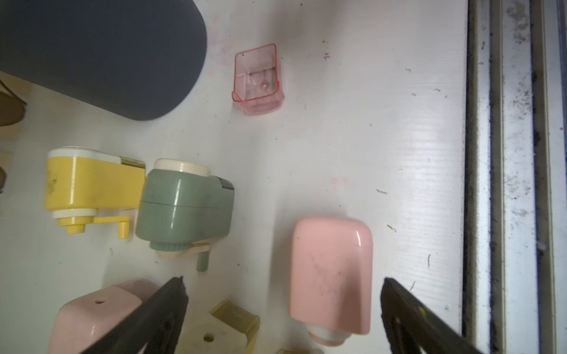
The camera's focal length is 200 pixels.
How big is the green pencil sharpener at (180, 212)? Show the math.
True size ≈ 8.8 cm
Opposite edges: (140, 202), (230, 226)
Apparent size = √((230 − 140)² + (226 − 202)²) = 93 px
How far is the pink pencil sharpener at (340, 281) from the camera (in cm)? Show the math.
True size ≈ 5.1 cm
Opposite edges: (290, 280), (371, 283)
Apparent size = √((371 − 290)² + (283 − 280)²) = 81 px
Depth = focal length × true size / apparent size = 200 × 5.1 / 81 = 12.6 cm
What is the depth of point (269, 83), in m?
0.24
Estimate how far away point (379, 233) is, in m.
0.19
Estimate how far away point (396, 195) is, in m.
0.19
